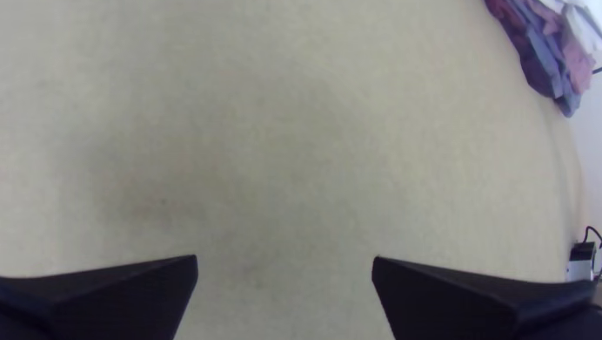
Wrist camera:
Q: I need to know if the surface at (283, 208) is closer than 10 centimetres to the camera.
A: No
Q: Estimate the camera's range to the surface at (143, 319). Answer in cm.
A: About 6.5 centimetres
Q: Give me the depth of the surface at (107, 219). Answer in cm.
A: About 13.6 centimetres
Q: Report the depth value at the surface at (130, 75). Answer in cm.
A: About 15.5 centimetres
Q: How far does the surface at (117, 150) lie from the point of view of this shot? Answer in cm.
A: About 14.5 centimetres
